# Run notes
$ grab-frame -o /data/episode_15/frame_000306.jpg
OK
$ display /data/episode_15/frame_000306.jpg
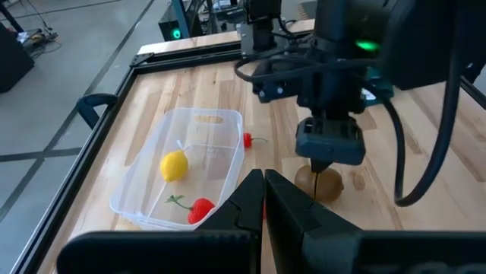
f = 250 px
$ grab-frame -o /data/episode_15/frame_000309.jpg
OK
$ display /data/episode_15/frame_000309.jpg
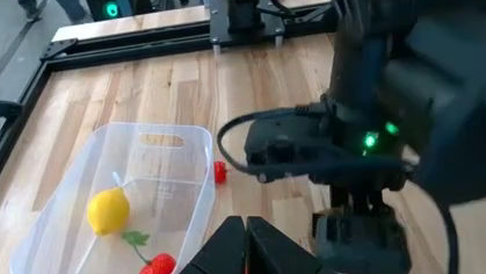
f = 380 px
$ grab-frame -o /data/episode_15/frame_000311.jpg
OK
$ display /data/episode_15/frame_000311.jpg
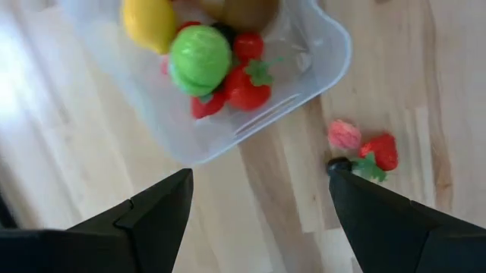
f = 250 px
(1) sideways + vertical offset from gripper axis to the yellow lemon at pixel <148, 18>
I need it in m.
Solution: Shift it 0.085 metres left and 0.078 metres up.
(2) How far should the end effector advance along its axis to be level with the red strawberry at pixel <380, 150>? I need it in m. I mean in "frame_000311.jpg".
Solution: The red strawberry at pixel <380, 150> is 0.093 metres ahead.
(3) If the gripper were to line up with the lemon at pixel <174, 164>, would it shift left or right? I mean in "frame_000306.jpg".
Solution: The lemon at pixel <174, 164>? left.
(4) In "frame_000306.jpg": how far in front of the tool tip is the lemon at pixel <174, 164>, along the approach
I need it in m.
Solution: Roughly 0.280 metres.
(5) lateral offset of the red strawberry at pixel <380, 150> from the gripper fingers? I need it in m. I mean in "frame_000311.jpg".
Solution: Maybe 0.103 metres right.
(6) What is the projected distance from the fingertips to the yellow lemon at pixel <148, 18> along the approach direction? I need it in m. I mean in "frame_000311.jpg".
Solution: 0.112 metres forward.
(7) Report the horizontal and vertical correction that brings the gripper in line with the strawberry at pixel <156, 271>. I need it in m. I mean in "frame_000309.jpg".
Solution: Go 0.071 metres left and 0.166 metres down.
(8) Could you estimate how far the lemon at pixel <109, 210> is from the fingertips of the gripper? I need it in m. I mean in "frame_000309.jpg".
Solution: approx 0.335 metres
